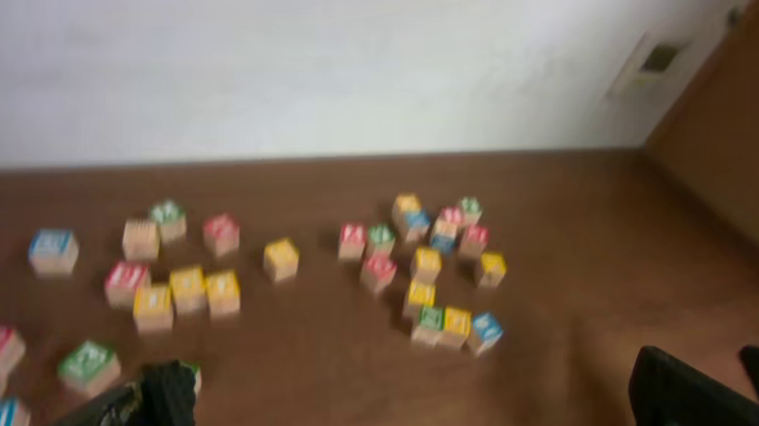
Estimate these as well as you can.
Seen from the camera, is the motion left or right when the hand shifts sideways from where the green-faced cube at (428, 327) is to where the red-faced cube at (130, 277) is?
left
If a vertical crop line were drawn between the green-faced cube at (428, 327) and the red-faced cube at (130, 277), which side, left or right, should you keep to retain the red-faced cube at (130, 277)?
left
